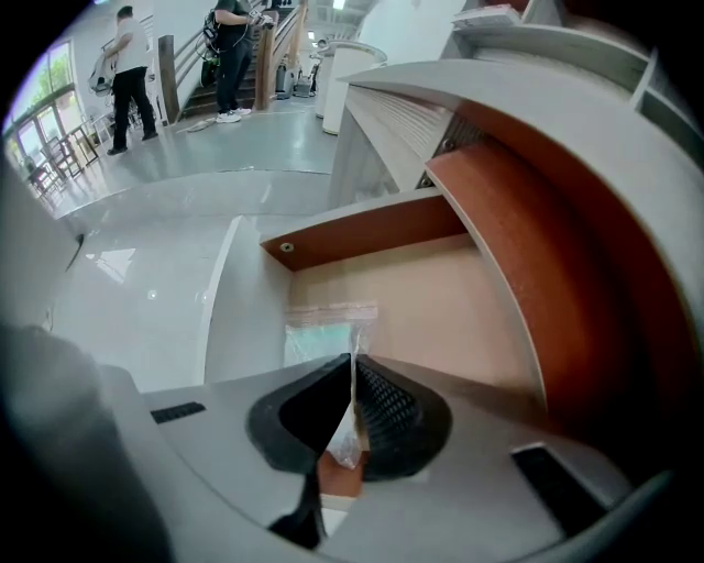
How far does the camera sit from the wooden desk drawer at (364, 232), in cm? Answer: 13.7
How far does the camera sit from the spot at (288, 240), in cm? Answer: 13.8
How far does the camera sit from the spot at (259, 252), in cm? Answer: 13.6
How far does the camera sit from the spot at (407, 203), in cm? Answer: 11.3
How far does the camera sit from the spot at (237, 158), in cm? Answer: 70.7
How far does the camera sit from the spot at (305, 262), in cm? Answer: 16.7
